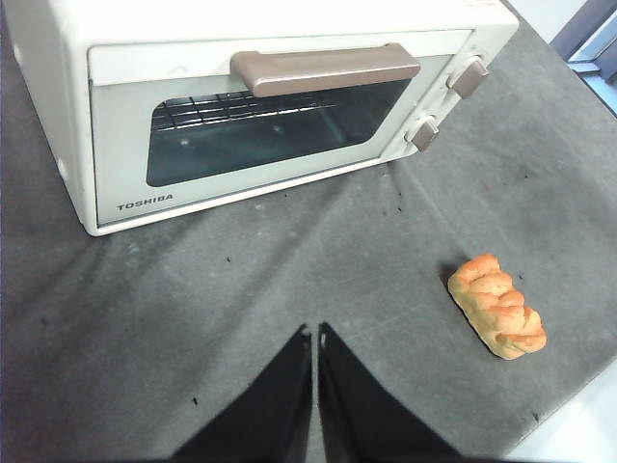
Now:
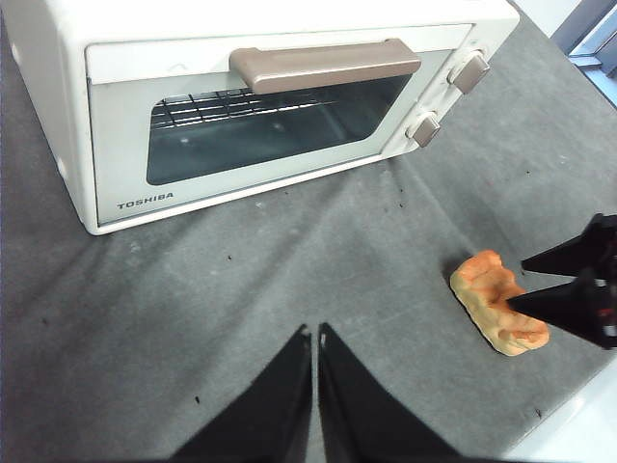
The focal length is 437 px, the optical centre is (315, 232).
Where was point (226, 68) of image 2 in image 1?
[226, 71]
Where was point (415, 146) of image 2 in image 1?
[414, 150]
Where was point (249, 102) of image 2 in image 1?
[249, 105]
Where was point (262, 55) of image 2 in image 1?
[263, 58]
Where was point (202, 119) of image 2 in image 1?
[203, 121]
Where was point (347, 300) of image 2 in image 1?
[345, 303]
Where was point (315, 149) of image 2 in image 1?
[315, 152]
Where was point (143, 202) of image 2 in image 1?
[142, 203]
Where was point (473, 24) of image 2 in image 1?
[473, 30]
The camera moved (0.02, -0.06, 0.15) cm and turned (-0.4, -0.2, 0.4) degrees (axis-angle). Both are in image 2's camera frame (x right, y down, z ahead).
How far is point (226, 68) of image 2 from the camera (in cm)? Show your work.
Same point in image 1: (226, 71)
Lens distortion: small
Without the rotation = (226, 71) rotated by (0.4, 0.2, -0.4) degrees = (226, 68)
Disparity in x = 226 - 226 = 0 px, too small to triangulate
Estimated depth ≈ 25.2 cm
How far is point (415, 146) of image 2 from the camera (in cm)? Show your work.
Same point in image 1: (414, 150)
Lens distortion: small
Without the rotation = (414, 150) rotated by (0.4, 0.2, -0.4) degrees = (415, 146)
Disparity in x = 415 - 415 = 0 px, too small to triangulate
Estimated depth ≈ 53.0 cm
